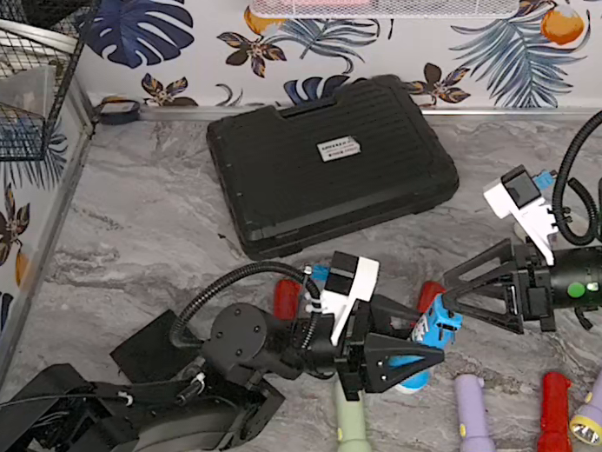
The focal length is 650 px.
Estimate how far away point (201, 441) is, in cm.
60.4
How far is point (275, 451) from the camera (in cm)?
85.6
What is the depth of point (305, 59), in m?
1.20
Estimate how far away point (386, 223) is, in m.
1.08
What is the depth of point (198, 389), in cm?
59.5
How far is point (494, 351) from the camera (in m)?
0.94
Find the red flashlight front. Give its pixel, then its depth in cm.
(556, 450), 82.0 cm
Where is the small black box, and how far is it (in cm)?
(132, 355), 89.7 cm
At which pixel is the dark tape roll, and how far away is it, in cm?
(119, 110), 123.1 cm
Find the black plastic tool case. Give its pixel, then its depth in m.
(297, 173), 1.068 m
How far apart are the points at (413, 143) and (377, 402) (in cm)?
43.0
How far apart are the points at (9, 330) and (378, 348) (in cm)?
68.8
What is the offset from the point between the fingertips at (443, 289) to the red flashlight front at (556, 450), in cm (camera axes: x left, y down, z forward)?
-16.3, 23.0, 16.4
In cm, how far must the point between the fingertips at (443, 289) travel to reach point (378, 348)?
9.0
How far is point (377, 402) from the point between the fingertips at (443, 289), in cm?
31.5
